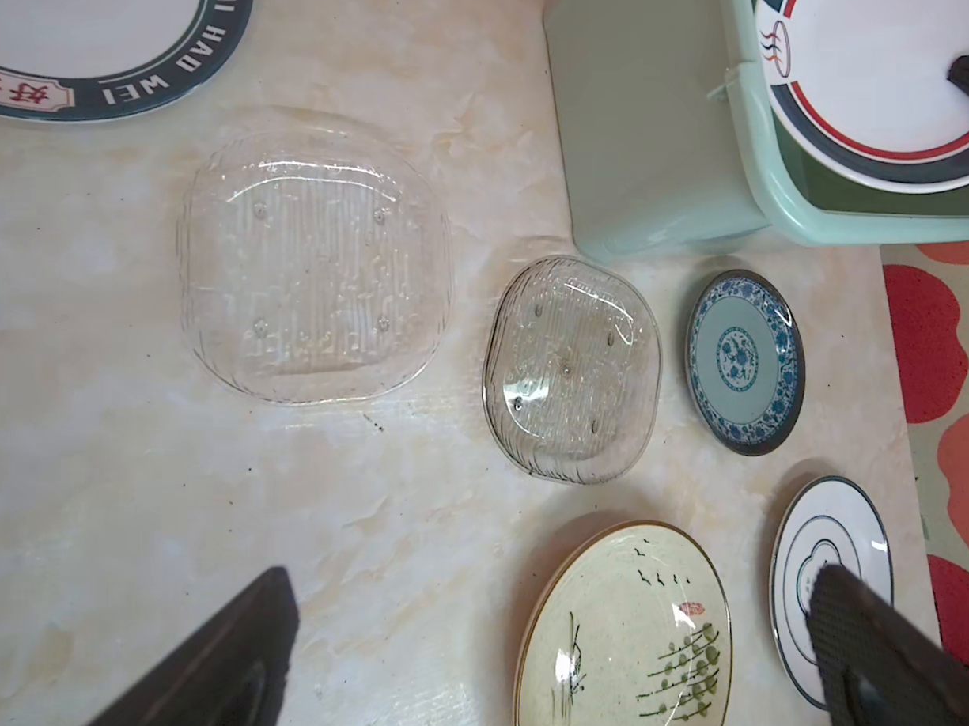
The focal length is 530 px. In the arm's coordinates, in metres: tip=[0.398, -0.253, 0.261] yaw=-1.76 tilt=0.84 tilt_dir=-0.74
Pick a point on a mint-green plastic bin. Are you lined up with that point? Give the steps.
Mint-green plastic bin: pixel (686, 167)
Where the gripper would land if lowered straight down: (333, 472)
Offset right in the image ≈ 0.145 m
Offset up in the image ≈ 0.149 m
Image right, in the arm's axes = (cos(yaw), sin(yaw)) = (cos(-1.76), sin(-1.76)) = (-0.188, -0.982)
Image up, in the arm's axes = (-sin(yaw), cos(yaw)) = (0.982, -0.188)
Move = offset right × image right + offset up × image up = 0.145 × (-0.188, -0.982) + 0.149 × (0.982, -0.188) = (0.119, -0.170) m
New position = tip + move = (0.398, -0.253) + (0.119, -0.170) = (0.517, -0.423) m
Length of the move = √(0.119² + (-0.170)²) = 0.208 m
Lined up (within 0.02 m)? 0.208 ≥ 0.02, so no
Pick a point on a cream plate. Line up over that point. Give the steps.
Cream plate: pixel (622, 681)
Where the gripper would land if lowered straight down: (333, 472)
Offset right in the image ≈ 0.199 m
Offset up in the image ≈ -0.142 m
Image right, in the arm's axes = (cos(yaw), sin(yaw)) = (cos(-1.76), sin(-1.76)) = (-0.188, -0.982)
Image up, in the arm's axes = (-sin(yaw), cos(yaw)) = (0.982, -0.188)
Move = offset right × image right + offset up × image up = 0.199 × (-0.188, -0.982) + (-0.142) × (0.982, -0.188) = (-0.177, -0.169) m
New position = tip + move = (0.398, -0.253) + (-0.177, -0.169) = (0.221, -0.422) m
Length of the move = √((-0.177)² + (-0.169)²) = 0.245 m
Already lined up (within 0.02 m)? 0.245 ≥ 0.02, so no
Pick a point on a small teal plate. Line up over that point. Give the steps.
Small teal plate: pixel (743, 361)
Where the gripper would land if lowered straight down: (333, 472)
Offset right in the image ≈ 0.344 m
Offset up in the image ≈ 0.071 m
Image right, in the arm's axes = (cos(yaw), sin(yaw)) = (cos(-1.76), sin(-1.76)) = (-0.188, -0.982)
Image up, in the arm's axes = (-sin(yaw), cos(yaw)) = (0.982, -0.188)
Move = offset right × image right + offset up × image up = 0.344 × (-0.188, -0.982) + 0.071 × (0.982, -0.188) = (0.005, -0.351) m
New position = tip + move = (0.398, -0.253) + (0.005, -0.351) = (0.403, -0.604) m
Length of the move = √(0.005² + (-0.351)²) = 0.351 m
Already lined up (within 0.02 m)? 0.351 ≥ 0.02, so no
